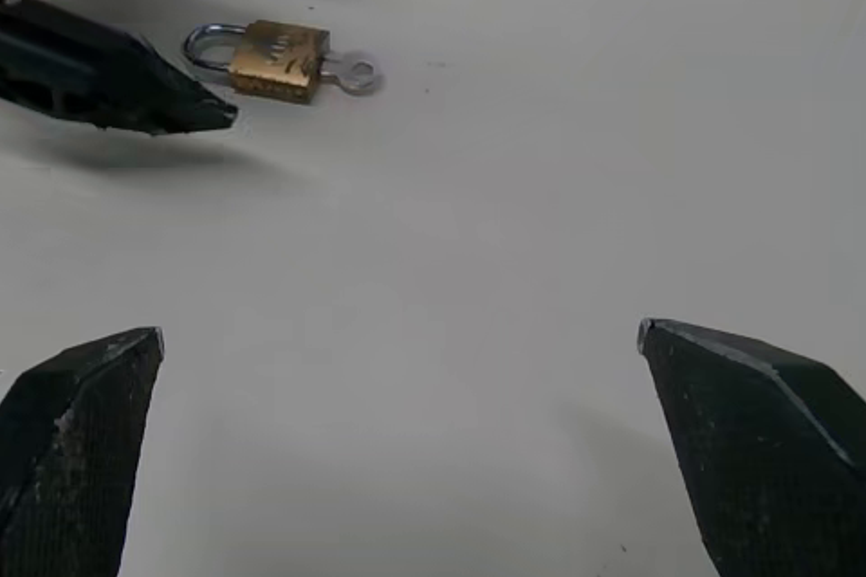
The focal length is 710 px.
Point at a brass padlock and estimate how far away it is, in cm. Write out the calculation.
Pixel: (280, 62)
Edges: (184, 48), (379, 76)
Size in the image = √((379 - 184)² + (76 - 48)²) = 197 px
Actual size ≈ 5.8 cm
Depth = focal length · actual size / size in the image = 710 · 5.8 / 197 = 20.9 cm
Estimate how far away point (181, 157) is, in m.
0.186
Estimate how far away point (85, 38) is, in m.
0.156
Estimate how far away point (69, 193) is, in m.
0.180
